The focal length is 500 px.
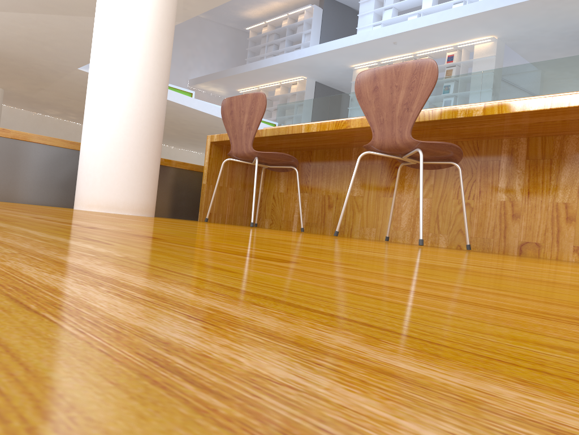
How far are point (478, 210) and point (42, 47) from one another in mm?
8157

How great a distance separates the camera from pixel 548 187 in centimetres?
226

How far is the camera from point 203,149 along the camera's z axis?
15512 mm

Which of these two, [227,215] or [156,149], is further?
[227,215]

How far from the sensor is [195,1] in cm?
641

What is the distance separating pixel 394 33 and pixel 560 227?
891cm

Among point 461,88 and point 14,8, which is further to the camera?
point 461,88

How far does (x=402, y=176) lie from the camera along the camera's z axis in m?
2.83

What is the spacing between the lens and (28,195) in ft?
9.60

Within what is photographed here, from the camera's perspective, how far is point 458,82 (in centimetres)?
919

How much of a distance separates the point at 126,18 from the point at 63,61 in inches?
285

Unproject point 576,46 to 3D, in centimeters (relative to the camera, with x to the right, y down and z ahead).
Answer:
(566, -337, 988)

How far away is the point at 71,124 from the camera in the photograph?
44.6 ft

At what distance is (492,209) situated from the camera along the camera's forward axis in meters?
2.43

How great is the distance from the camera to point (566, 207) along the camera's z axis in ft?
7.20

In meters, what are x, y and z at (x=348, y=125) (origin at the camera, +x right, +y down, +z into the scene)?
(0.30, -0.47, 2.56)

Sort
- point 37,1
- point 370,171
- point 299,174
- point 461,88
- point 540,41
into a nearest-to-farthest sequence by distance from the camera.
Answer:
1. point 370,171
2. point 299,174
3. point 37,1
4. point 461,88
5. point 540,41

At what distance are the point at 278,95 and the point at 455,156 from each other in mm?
12879

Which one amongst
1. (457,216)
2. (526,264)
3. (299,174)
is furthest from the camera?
(299,174)

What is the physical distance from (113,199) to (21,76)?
8.96 metres

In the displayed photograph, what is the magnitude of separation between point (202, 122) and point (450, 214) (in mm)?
9915

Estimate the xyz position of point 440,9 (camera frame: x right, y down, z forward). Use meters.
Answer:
(3.32, -4.58, 11.04)

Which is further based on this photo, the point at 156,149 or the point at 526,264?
the point at 156,149
